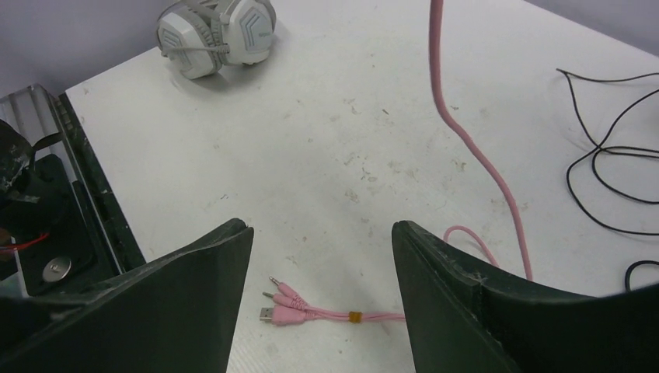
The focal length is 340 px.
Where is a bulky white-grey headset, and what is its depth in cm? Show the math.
Location: (214, 34)
Endpoints: (158, 39), (271, 39)
Span in the image = 271 - 158 = 113 px
Physical span: about 16.1 cm
Depth = focal length * physical span / span in the image = 340 * 16.1 / 113 = 48.4 cm
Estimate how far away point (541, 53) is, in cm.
49.5
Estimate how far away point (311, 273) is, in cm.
34.5
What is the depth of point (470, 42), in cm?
52.2
